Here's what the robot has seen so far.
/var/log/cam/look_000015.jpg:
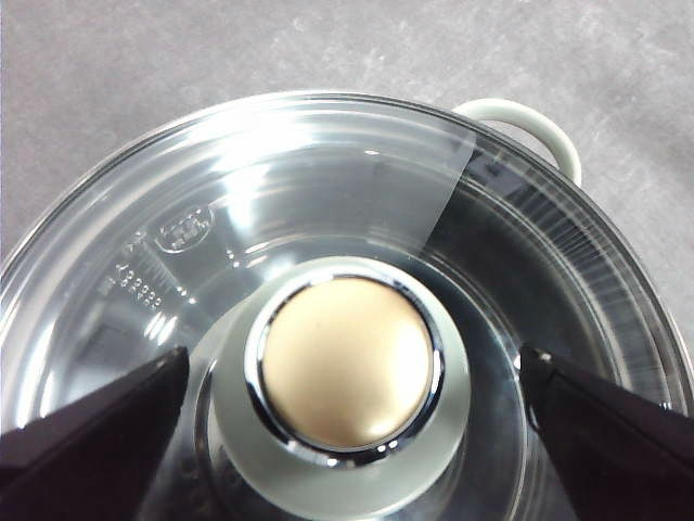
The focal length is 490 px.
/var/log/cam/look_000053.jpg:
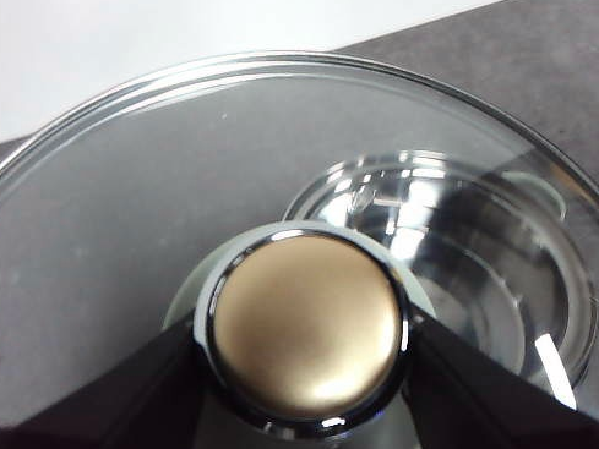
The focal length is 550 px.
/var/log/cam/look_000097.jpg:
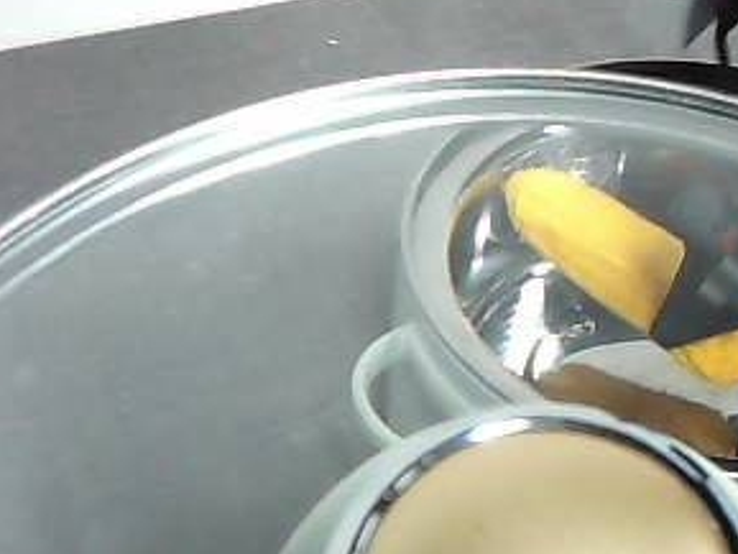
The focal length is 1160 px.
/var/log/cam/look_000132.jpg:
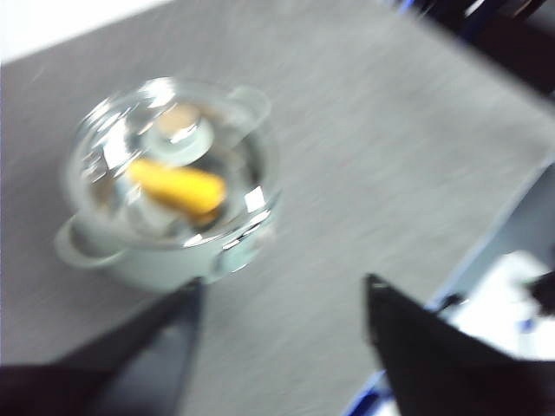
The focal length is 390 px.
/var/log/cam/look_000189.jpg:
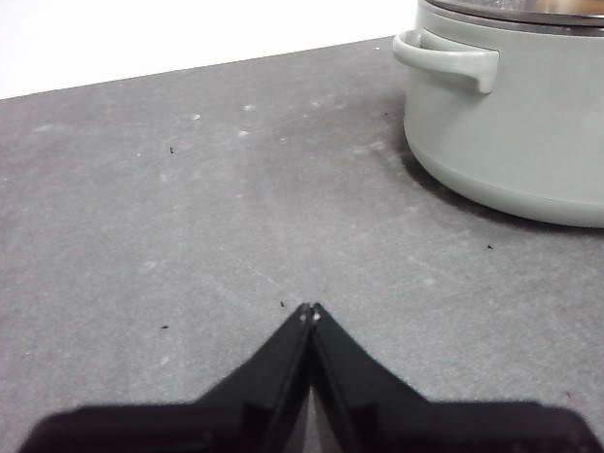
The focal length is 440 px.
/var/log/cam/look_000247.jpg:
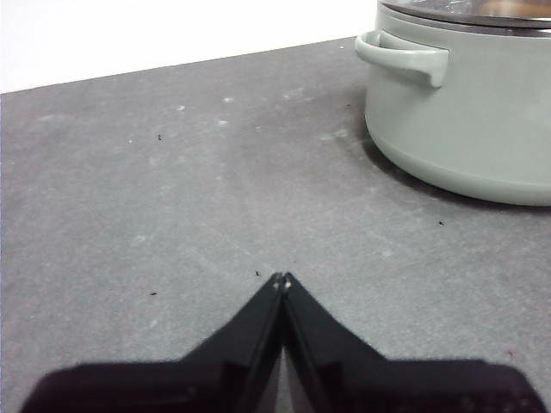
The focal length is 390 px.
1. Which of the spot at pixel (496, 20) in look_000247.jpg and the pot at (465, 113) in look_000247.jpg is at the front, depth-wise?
The spot at pixel (496, 20) in look_000247.jpg
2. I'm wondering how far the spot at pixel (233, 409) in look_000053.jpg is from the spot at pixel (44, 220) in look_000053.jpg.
About 141 millimeters
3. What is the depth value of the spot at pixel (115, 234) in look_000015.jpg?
About 188 millimeters
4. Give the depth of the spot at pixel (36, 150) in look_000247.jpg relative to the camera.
About 462 millimeters
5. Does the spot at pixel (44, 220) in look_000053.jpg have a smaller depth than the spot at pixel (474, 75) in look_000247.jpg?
Yes
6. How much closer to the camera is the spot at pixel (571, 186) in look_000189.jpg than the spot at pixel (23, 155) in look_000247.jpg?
184 millimeters
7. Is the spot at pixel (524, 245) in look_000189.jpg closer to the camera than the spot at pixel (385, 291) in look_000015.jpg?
No
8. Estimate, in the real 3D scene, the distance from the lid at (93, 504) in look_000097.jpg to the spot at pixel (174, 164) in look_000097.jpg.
About 273 millimeters
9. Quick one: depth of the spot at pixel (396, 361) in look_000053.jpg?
About 103 millimeters
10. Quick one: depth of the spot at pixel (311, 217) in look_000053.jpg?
About 335 millimeters
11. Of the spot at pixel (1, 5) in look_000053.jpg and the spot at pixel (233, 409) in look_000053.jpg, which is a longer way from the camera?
The spot at pixel (1, 5) in look_000053.jpg
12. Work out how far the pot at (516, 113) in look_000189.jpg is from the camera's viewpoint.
About 265 millimeters
